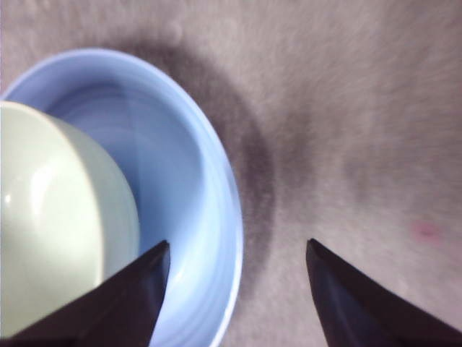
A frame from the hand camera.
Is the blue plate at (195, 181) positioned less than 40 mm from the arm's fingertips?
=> No
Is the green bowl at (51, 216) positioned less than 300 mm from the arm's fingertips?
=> Yes
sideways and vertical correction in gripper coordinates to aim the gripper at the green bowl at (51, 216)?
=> 120 mm to the left, 30 mm down
